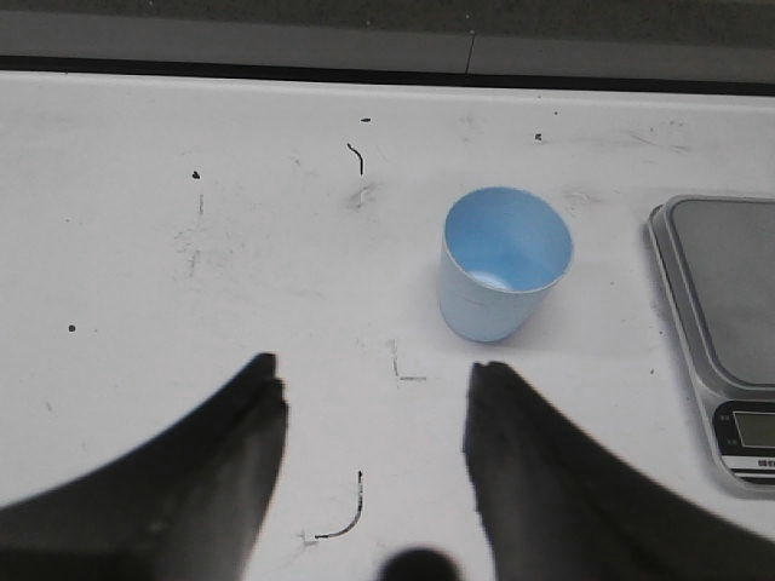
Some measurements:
[request] How far back from the lens is the scale? Use centimetres.
[reply] That's 40.4 cm.
[request] Before I do anything, I need to know how wide the cup is. Use centimetres.
[reply] Somewhere near 7.2 cm.
[request] depth from camera for the cup
Use centimetres.
[reply] Depth: 40.1 cm.
